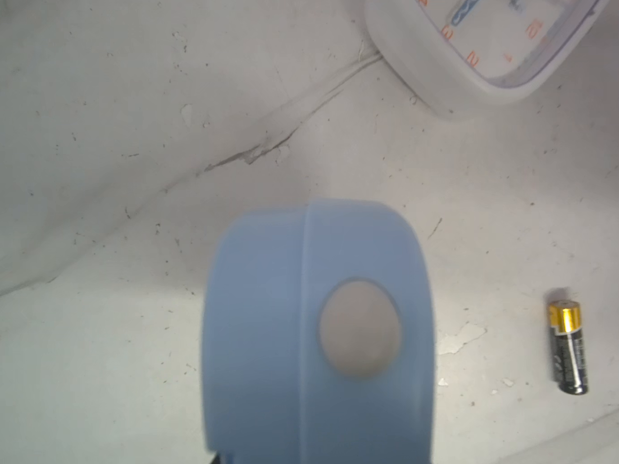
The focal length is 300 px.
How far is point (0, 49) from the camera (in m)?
0.16
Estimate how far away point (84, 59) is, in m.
0.16
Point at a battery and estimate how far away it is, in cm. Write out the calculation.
Pixel: (565, 313)
Edge pixels: (563, 299), (573, 394)
Apparent size = √((573 - 563)² + (394 - 299)²) = 96 px
Actual size ≈ 5.1 cm
Depth = focal length × actual size / apparent size = 300 × 5.1 / 96 = 15.9 cm
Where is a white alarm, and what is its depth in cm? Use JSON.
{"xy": [472, 50], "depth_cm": 13.5}
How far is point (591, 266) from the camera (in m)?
0.17
